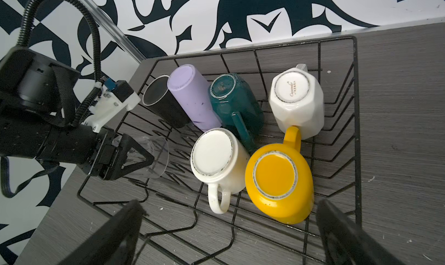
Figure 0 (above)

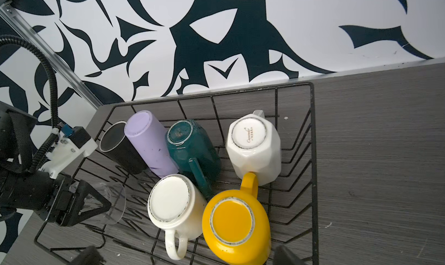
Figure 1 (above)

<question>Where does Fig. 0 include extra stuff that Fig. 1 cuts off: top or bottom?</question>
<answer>bottom</answer>
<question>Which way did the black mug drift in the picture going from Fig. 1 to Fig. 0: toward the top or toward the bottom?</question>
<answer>toward the top</answer>
